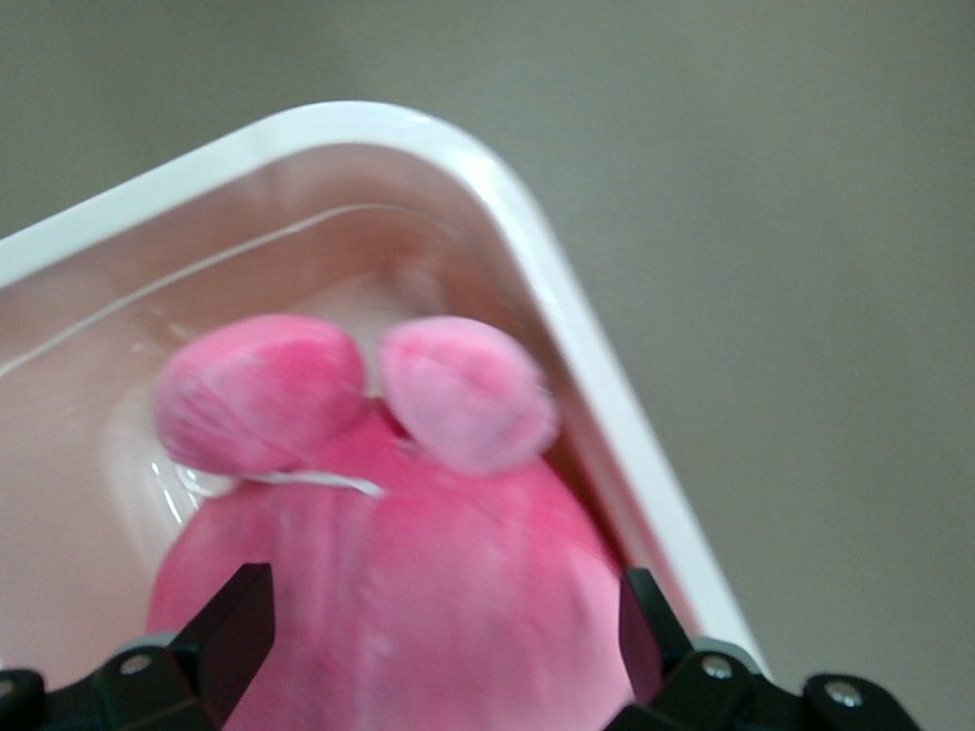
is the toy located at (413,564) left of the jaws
Yep.
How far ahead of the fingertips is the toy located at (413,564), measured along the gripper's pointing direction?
13 millimetres.
